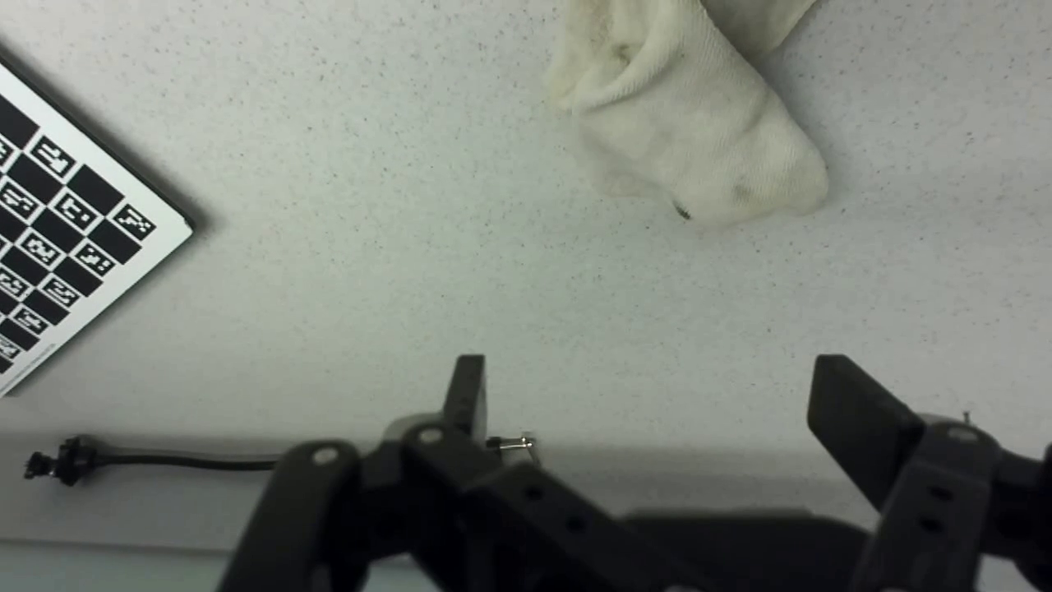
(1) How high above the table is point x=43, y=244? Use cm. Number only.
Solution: 1.7
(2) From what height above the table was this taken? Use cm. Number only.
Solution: 34.8
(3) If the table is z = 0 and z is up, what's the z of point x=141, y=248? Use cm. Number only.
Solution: 1.9
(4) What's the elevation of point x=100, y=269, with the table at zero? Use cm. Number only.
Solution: 1.9
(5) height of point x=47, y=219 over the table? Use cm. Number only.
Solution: 1.6
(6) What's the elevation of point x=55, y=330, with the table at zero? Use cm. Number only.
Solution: 1.8
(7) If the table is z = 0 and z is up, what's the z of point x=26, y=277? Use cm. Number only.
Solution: 1.8
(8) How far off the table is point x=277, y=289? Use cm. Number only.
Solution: 0.0
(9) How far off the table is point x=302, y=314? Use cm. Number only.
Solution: 0.0
